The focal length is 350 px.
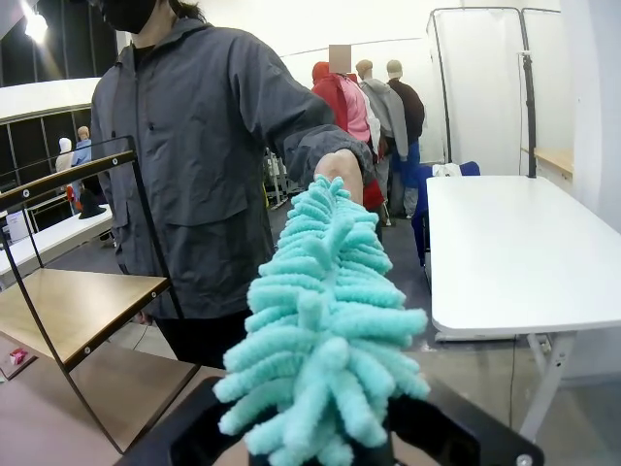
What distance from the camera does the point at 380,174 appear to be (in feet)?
10.428

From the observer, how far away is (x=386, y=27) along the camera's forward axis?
16.845ft

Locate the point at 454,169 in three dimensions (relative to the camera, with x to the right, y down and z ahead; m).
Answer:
(1.005, -0.504, 2.262)

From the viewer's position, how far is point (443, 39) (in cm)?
284.2

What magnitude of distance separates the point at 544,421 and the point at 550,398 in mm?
734

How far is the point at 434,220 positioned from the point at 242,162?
61.8 cm

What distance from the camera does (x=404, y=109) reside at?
301.7 cm

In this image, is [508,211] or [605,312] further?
[508,211]

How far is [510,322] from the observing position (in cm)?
50.7

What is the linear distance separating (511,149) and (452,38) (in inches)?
49.48

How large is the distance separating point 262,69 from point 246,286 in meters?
0.430

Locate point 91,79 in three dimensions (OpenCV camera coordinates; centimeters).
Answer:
(-475.6, -353.7, 596.3)

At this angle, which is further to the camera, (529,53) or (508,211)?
(529,53)

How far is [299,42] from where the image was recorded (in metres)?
5.610

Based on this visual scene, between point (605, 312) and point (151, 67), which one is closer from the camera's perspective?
point (605, 312)

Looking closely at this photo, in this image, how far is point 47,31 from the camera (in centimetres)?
459.0

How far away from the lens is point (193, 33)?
58.7 cm
